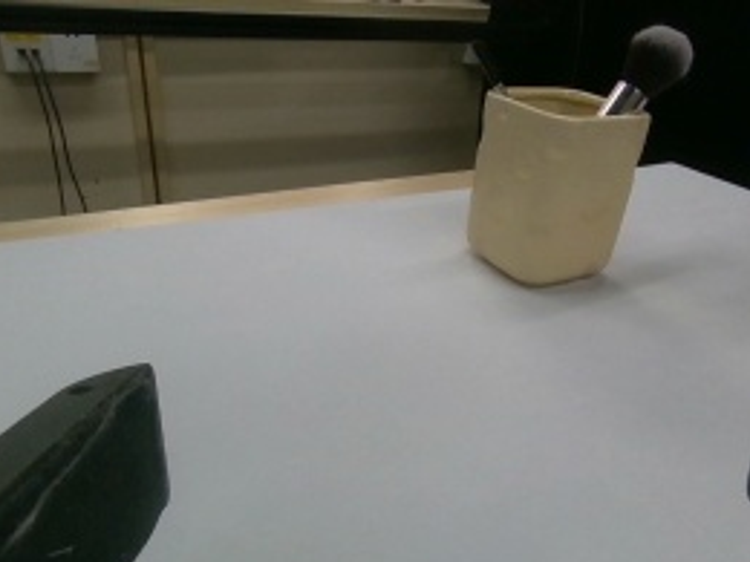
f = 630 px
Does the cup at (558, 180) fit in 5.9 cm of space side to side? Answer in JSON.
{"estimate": false}
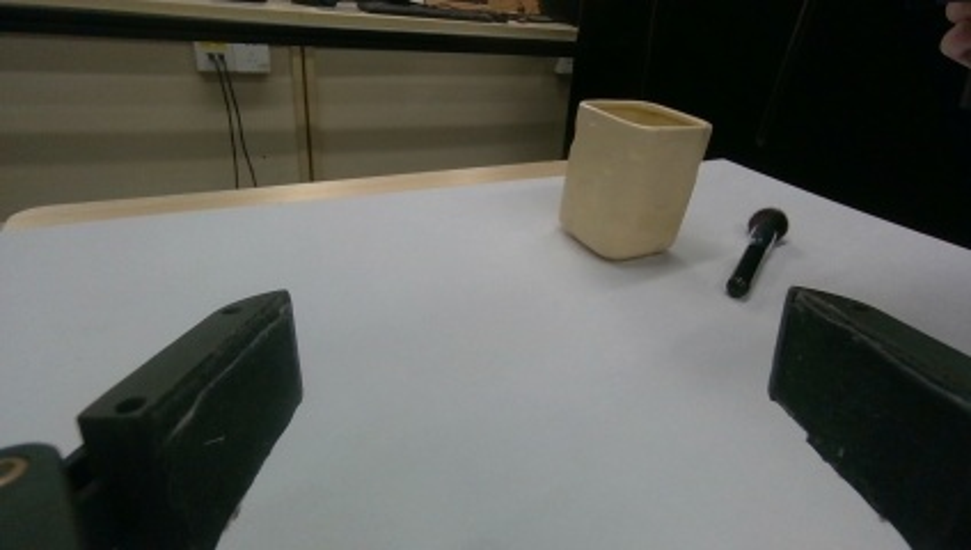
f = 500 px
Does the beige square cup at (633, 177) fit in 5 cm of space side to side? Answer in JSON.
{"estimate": false}
